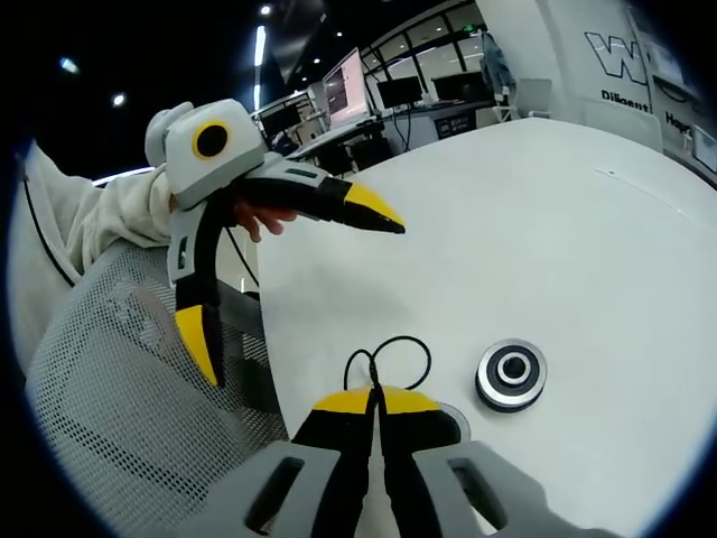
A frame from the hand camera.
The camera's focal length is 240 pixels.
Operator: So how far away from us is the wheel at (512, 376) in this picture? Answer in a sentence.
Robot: The distance from the camera to the wheel at (512, 376) is 102 mm.
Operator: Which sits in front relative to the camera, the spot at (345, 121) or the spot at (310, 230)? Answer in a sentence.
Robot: Comparing the spot at (345, 121) with the spot at (310, 230), the nearer to the camera is the spot at (310, 230).
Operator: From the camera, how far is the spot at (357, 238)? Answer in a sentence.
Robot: The spot at (357, 238) has a depth from the camera of 302 mm.
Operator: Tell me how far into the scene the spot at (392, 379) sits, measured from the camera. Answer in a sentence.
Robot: From the lens, the spot at (392, 379) is about 146 mm away.
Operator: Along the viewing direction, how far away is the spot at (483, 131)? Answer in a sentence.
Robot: From the viewpoint of this photo, the spot at (483, 131) is 584 mm away.
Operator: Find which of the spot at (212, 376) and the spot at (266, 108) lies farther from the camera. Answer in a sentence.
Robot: As for the spot at (212, 376) and the spot at (266, 108), the farther away is the spot at (266, 108).
